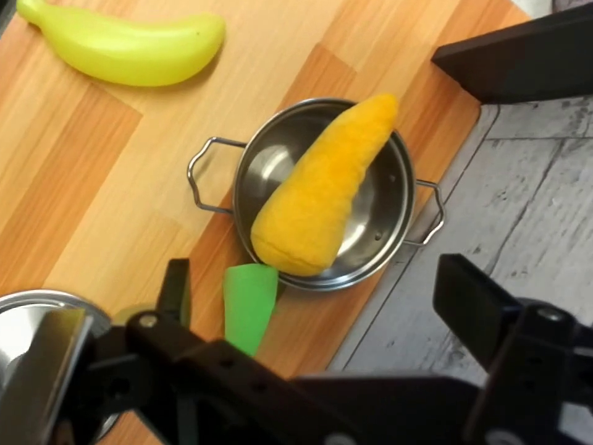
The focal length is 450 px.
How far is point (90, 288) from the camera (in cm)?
24.8
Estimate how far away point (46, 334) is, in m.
0.103
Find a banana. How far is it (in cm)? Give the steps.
Position in the image: (130, 53)
Endpoints: (47, 39), (215, 53)
Size in the image = √((215 - 47)² + (53 - 39)²) = 169 px
Actual size ≈ 7.9 cm
Depth = focal length · actual size / size in the image = 450 · 7.9 / 169 = 21.0 cm
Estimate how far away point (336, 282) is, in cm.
25.0
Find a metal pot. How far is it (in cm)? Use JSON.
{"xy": [379, 221], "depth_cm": 26.0}
